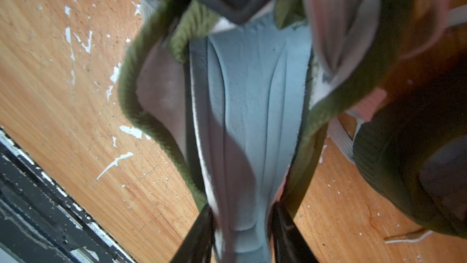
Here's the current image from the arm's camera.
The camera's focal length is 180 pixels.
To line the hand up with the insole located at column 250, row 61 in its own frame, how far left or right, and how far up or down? 0.2 cm to the right, then 7.3 cm up
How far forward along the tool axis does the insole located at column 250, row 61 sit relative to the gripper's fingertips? 1.1 cm
